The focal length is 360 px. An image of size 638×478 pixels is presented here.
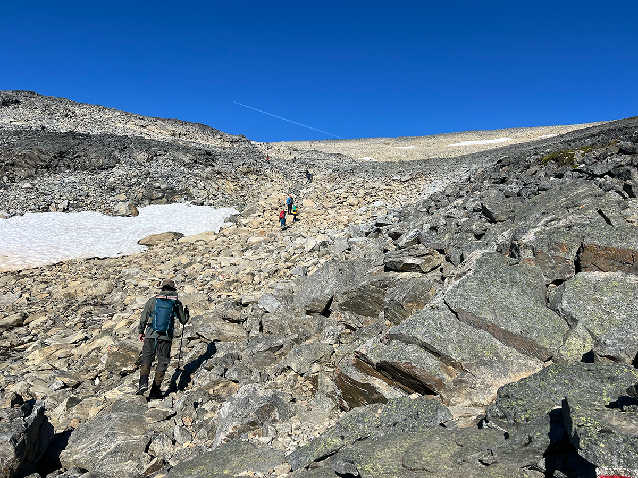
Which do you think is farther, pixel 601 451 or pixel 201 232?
pixel 201 232

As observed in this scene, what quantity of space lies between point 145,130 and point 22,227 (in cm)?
2432

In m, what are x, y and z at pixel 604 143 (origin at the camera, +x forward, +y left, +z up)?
(12.89, -10.19, 3.41)

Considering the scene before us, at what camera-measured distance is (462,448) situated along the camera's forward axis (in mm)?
3789

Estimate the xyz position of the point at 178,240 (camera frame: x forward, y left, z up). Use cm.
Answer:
(1867, 728, -7)

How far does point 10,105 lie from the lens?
38125mm

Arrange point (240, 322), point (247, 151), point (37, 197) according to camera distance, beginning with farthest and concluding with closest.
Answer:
point (247, 151)
point (37, 197)
point (240, 322)

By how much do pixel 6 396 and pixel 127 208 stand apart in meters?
17.1

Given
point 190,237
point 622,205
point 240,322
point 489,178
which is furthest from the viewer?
point 190,237

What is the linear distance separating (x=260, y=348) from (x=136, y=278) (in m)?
8.68

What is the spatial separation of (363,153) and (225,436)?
54.4 m

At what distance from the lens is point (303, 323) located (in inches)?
327

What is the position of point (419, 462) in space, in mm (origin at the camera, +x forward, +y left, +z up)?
(3660, -1017, -2268)

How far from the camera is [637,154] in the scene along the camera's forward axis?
9.33m

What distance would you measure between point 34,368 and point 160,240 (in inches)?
416

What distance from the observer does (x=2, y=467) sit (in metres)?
4.72

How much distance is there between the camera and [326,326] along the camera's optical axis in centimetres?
812

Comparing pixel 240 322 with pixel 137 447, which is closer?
pixel 137 447

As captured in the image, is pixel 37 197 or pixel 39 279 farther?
pixel 37 197

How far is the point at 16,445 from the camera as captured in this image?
4.91 m

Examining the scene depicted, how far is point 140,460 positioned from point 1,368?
6.27 meters

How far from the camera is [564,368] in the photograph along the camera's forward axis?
4461 mm

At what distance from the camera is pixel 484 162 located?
85.8 feet
